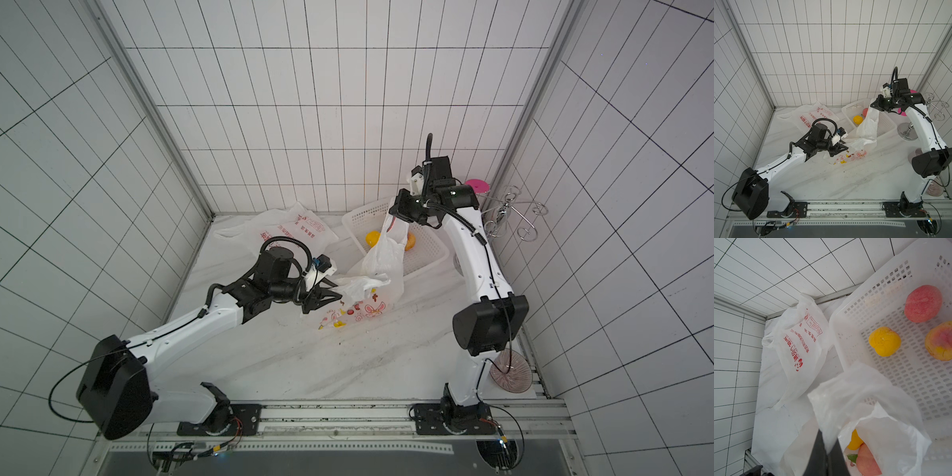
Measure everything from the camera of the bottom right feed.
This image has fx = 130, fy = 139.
farther from camera: pixel <750, 298> or pixel <854, 340>?

Pixel <750, 298>

So which is further, pixel <903, 294> or pixel <941, 433>?

Pixel <903, 294>

Identify the one closer to the camera: pixel <762, 385> or pixel <846, 320>.

Pixel <846, 320>

Give the 3D distance separating pixel <750, 298> and pixel <762, 385>.

16 inches

